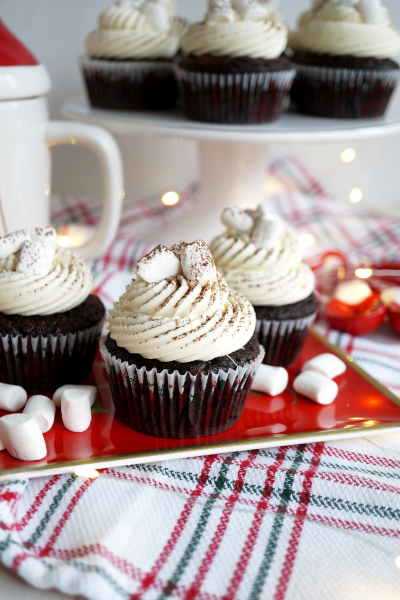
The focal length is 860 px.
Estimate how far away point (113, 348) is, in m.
0.38
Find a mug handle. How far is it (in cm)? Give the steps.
Location: (109, 172)
Edge pixels: (82, 123), (112, 239)
Size in the image = √((112 - 82)² + (239 - 123)²) = 120 px
Actual size ≈ 7.0 cm
Distance from the camera = focal length × actual size / size in the image = 860 × 7.0 / 120 = 50.2 cm
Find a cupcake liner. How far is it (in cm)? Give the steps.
Location: (178, 398)
Edge pixels: (112, 393), (245, 401)
Size in the image = √((245 - 112)² + (401 - 393)²) = 133 px
Actual size ≈ 5.8 cm
Distance from the camera = focal length × actual size / size in the image = 860 × 5.8 / 133 = 37.5 cm
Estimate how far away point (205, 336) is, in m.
0.36
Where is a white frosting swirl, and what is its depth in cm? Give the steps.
Location: (181, 320)
Edge pixels: (109, 318), (255, 320)
Size in the image = √((255 - 109)² + (320 - 318)²) = 146 px
Actual size ≈ 6.2 cm
Distance from the camera = focal length × actual size / size in the image = 860 × 6.2 / 146 = 36.5 cm
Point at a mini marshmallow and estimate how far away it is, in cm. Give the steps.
Location: (158, 265)
Edge pixels: (133, 272), (178, 259)
Size in the image = √((178 - 133)² + (272 - 259)²) = 47 px
Actual size ≈ 2.0 cm
Distance from the camera = focal length × actual size / size in the image = 860 × 2.0 / 47 = 36.6 cm
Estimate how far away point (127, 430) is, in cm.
38.0
